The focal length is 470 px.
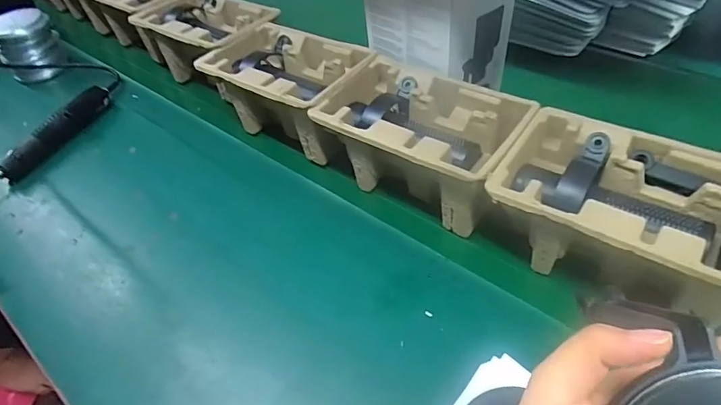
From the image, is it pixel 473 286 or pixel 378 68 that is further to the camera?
pixel 378 68

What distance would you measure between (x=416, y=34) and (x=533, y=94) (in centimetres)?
34.6

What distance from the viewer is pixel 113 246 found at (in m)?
0.561

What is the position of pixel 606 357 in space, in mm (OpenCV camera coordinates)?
(97, 61, 185)

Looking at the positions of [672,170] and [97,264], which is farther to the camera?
[97,264]

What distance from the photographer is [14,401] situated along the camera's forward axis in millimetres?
1052

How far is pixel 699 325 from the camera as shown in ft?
0.634

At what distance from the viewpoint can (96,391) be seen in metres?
0.445

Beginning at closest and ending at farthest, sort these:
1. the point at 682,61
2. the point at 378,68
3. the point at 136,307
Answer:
1. the point at 136,307
2. the point at 378,68
3. the point at 682,61

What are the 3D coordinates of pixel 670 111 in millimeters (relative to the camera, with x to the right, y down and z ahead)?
(513, -152, 774)

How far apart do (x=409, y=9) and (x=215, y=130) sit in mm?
329

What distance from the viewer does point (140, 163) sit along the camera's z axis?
26.44 inches

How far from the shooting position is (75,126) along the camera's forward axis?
72.6 centimetres

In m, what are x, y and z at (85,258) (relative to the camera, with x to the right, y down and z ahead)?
(-0.327, 0.067, 0.555)

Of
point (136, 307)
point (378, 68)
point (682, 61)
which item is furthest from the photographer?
point (682, 61)

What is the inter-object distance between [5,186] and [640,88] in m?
0.992

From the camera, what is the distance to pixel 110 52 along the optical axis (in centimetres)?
94.3

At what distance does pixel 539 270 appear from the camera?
48.6cm

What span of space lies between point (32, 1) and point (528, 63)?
105.1 cm

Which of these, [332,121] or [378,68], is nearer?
[332,121]

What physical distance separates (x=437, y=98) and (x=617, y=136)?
0.663ft

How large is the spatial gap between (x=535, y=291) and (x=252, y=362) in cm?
28.4

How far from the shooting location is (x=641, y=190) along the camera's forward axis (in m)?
0.454
